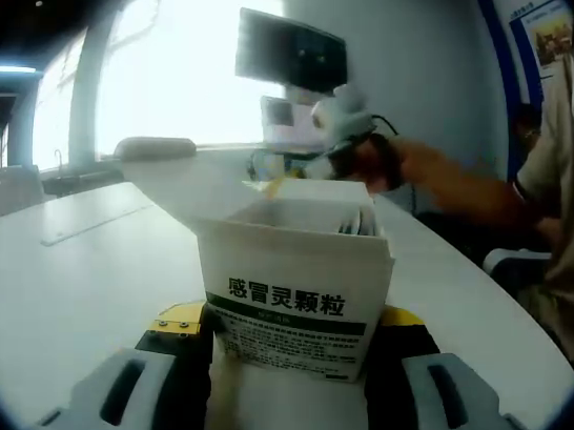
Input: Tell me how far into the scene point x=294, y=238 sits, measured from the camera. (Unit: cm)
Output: 7.4 cm
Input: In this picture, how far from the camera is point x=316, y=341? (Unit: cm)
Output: 8.3 cm
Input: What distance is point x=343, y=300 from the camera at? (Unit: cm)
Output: 7.5 cm
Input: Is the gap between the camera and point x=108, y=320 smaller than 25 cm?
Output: yes
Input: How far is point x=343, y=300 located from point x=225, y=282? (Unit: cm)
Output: 4.9 cm
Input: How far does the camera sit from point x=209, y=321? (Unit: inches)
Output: 3.9 in
